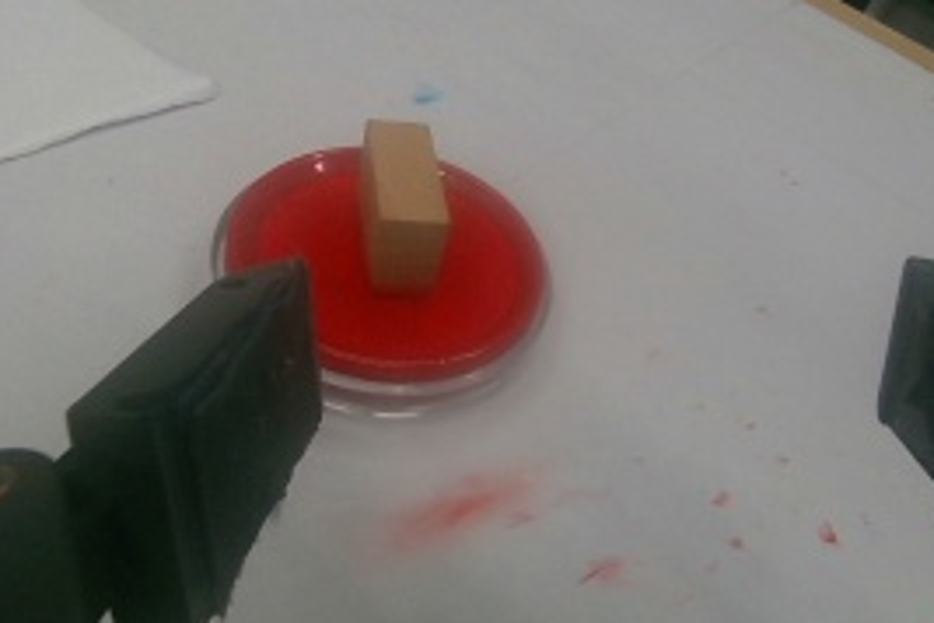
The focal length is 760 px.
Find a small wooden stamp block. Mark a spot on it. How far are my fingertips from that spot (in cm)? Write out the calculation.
Where the fingertips would meet: pixel (601, 324), depth ≈ 11.2 cm
Small wooden stamp block: pixel (400, 204), depth ≈ 16.0 cm
Forward = object depth - fingertip depth = 16.0 - 11.2 = 4.8 cm
Right of the fingertips ≈ -3.8 cm
Down from the fingertips ≈ -2.2 cm
Straight-line distance = sqrt(forward^2 + right^2 + down^2) = sqrt(4.8^2 + (-3.8)^2 + (-2.2)^2) = 6.5 cm
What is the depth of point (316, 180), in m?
0.194
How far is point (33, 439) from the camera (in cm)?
14.3
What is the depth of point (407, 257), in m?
0.164
